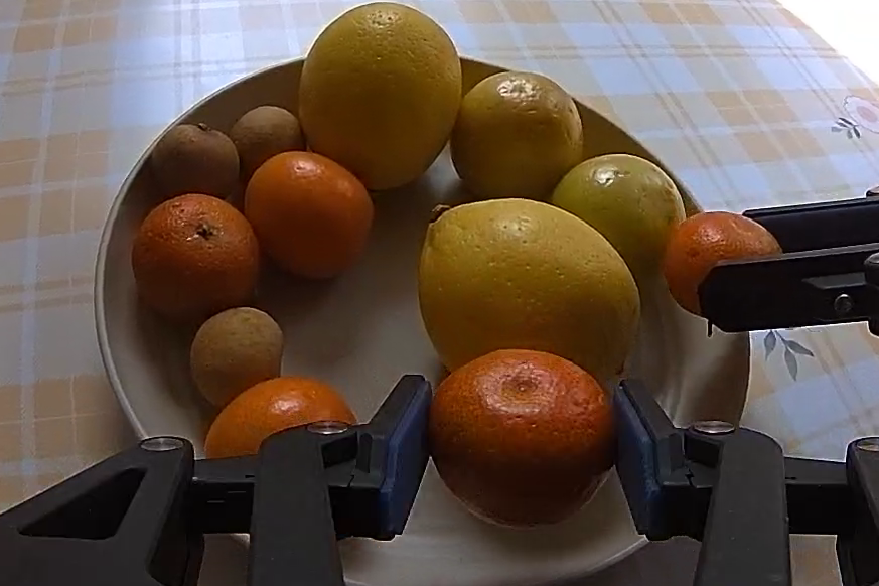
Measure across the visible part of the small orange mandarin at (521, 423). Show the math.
Physical size: about 3.4 cm
Edge pixels: (514, 350), (532, 526)
Size in pixels = sqrt((532 - 514)^2 + (526 - 350)^2) = 177 px
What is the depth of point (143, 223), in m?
0.19
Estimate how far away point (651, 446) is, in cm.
11.3
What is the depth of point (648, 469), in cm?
10.9
